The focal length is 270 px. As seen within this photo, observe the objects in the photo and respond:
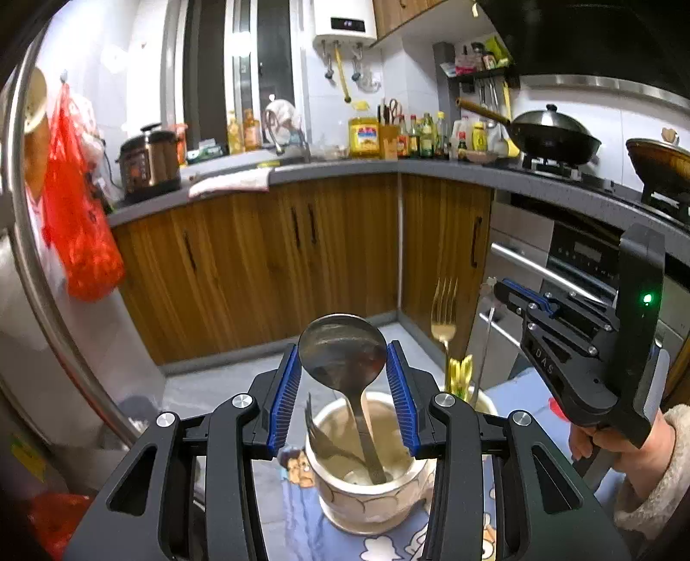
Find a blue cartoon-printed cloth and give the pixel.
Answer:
(298, 518)

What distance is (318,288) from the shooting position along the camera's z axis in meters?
1.096

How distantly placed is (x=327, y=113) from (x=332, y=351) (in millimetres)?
1521

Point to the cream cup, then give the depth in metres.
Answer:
(370, 496), 0.126 metres

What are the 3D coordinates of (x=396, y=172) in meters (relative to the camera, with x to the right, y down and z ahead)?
(0.204, -0.450, 0.985)

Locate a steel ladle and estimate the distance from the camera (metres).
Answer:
(342, 347), 0.120 metres

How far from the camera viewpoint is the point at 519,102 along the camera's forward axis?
2.588 feet

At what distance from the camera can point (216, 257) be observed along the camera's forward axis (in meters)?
0.888

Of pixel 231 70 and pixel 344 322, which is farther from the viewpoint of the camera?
pixel 231 70

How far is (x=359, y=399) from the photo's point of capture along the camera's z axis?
0.118 m

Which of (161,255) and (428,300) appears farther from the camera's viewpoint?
(428,300)

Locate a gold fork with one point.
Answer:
(444, 312)

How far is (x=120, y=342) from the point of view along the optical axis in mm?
713

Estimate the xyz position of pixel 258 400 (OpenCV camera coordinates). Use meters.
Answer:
(-0.029, 0.038, 0.079)

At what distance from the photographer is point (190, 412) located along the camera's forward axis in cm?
86.7

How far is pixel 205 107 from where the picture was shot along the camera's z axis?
3.703ft

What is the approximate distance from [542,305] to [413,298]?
0.977 metres

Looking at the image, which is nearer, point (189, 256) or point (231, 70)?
point (189, 256)

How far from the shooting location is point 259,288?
3.287 ft

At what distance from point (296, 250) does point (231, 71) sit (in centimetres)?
124.0

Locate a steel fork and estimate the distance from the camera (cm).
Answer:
[321, 442], 16.0 cm

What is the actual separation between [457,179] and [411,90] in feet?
2.825
